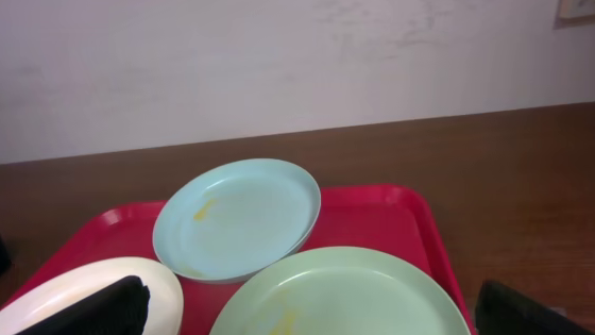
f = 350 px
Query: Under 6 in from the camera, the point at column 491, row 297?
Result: yes
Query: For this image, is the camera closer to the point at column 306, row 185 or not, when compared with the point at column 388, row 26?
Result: yes
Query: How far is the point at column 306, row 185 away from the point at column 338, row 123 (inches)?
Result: 9.6 in
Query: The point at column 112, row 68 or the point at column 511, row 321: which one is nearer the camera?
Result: the point at column 511, row 321
